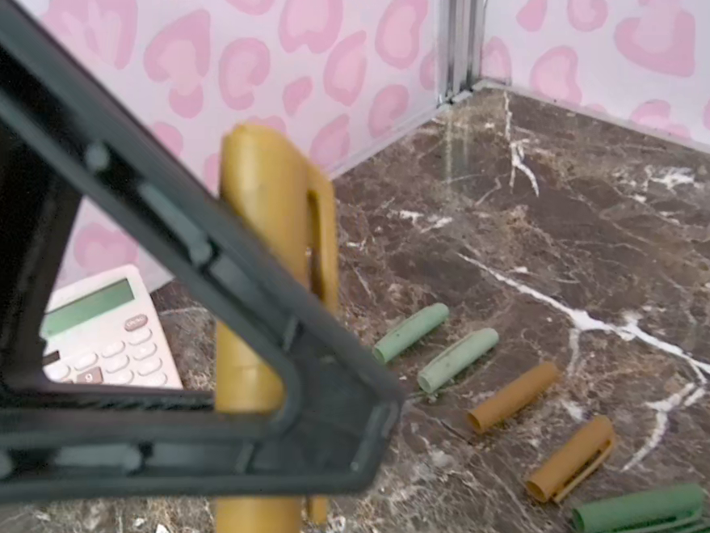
Q: Please identify which of the spot at (226, 120) and the tan cap at (268, 232) is nearest the camera.
A: the tan cap at (268, 232)
Q: depth from camera for the spot at (321, 99)
A: about 59.6cm
Q: Is it the case that the spot at (624, 339) lies farther from the camera than the spot at (481, 505)? True or false?
A: true
Q: quick check: the spot at (113, 486) or the spot at (460, 471) closer to cam?
A: the spot at (113, 486)
